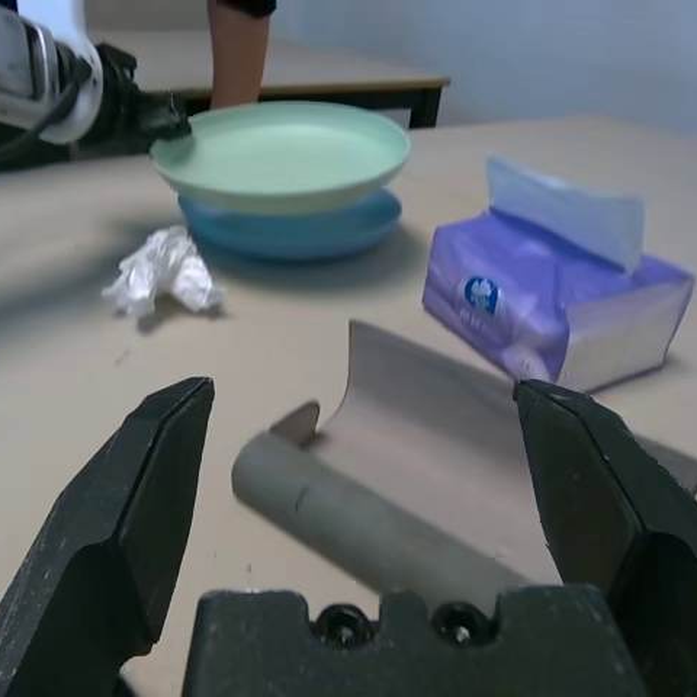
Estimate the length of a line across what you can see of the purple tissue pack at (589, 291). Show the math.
Physical size ≈ 14.6 cm
Endpoints: (432, 248), (681, 316)
Size in pixels = √((681 − 432)² + (316 − 248)²) = 258 px
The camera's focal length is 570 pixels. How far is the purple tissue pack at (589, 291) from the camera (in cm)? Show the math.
Depth = focal length × physical size / size in pixels = 570 × 14.6 / 258 = 32.3 cm
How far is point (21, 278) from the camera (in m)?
0.385
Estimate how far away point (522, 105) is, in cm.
165.9
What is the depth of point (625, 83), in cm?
139.0
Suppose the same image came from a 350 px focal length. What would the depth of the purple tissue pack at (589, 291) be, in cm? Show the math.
Depth = focal length × physical size / size in pixels = 350 × 14.6 / 258 = 19.8 cm
